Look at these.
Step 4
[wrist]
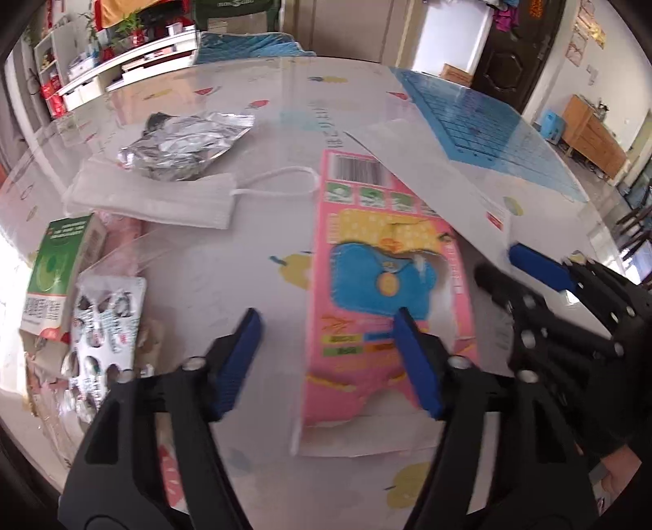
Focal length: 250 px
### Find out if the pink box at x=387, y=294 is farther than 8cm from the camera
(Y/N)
Y

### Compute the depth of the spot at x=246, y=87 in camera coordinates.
29.0cm

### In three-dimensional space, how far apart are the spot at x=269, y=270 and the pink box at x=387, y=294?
6.8cm

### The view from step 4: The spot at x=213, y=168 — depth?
18.7cm

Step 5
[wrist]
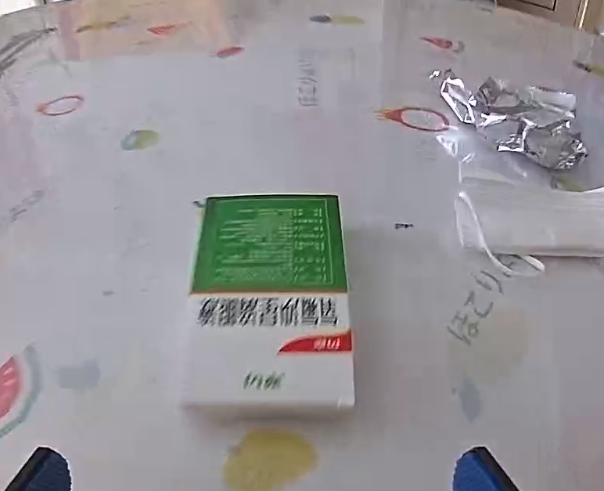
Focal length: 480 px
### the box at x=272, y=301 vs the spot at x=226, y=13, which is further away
the spot at x=226, y=13

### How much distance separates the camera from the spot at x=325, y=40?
44.0cm

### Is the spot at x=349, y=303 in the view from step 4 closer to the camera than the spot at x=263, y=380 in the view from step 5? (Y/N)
Y

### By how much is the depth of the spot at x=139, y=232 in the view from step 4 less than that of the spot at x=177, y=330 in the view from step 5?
7.3cm

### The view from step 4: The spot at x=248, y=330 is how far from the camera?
9.8cm

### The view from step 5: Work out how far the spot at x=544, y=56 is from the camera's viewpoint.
45.8cm

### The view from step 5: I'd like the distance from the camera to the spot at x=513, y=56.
44.5cm

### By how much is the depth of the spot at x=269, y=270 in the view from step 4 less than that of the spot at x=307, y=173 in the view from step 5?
14.6cm

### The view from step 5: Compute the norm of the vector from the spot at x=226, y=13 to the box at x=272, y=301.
43.2cm

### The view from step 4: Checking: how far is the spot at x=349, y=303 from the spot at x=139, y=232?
14.6cm

